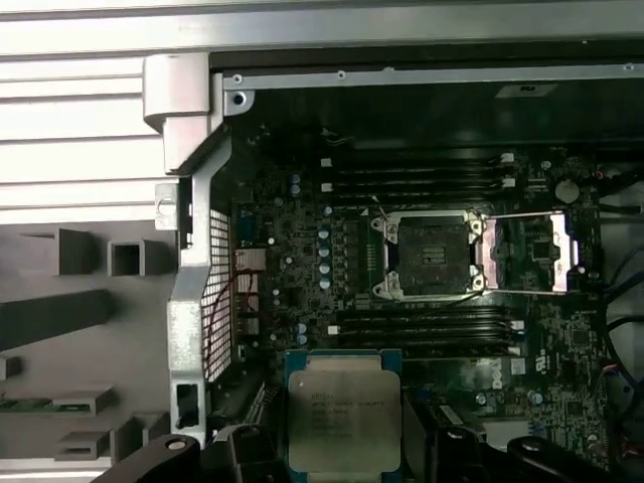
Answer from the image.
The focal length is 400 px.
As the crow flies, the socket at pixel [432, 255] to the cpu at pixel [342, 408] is 21 cm.
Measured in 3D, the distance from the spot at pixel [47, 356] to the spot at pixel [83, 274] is 8 cm.
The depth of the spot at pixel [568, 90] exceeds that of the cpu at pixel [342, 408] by 8 cm.
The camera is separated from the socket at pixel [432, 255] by 34 cm.
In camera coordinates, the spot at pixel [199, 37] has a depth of 36 cm.
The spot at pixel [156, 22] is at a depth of 36 cm.
